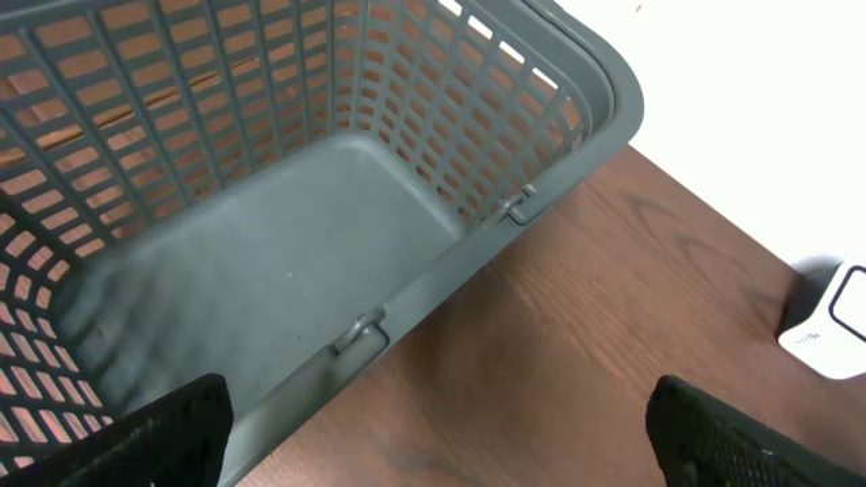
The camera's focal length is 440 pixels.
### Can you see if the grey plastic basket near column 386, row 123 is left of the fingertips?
Yes

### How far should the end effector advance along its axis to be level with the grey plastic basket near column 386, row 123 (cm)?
In the gripper's forward direction, the gap from the tips to the grey plastic basket near column 386, row 123 measures 43.8 centimetres.

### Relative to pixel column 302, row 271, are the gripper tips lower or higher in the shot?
The gripper tips are lower in the shot.

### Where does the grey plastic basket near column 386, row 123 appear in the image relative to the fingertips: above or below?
The grey plastic basket near column 386, row 123 appears above the fingertips in the image.

